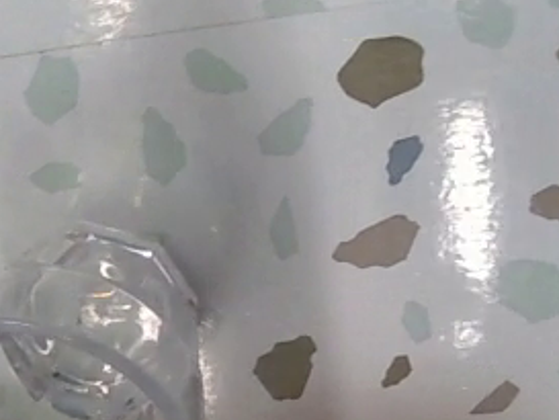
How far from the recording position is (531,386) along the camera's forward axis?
0.675 ft

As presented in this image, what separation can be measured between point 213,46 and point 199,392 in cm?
8.5

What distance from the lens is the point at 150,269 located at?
0.194m

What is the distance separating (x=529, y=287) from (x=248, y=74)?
0.282ft

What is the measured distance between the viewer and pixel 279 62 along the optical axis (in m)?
0.181

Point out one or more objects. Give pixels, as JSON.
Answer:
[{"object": "glass", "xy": [39, 375]}]

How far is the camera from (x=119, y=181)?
189 millimetres

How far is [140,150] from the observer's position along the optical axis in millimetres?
187

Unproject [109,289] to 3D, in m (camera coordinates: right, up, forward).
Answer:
(-0.039, -0.019, 0.184)

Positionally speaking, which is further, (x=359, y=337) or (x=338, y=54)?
(x=359, y=337)

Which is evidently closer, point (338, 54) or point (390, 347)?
point (338, 54)

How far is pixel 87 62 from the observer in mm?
181

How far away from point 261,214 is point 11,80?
0.063 meters

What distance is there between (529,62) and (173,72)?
7.9 centimetres

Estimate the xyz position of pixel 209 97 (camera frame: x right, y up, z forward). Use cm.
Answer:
(-1.6, 2.5, 18.4)

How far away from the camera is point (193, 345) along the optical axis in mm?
199

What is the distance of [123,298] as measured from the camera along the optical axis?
0.603 ft
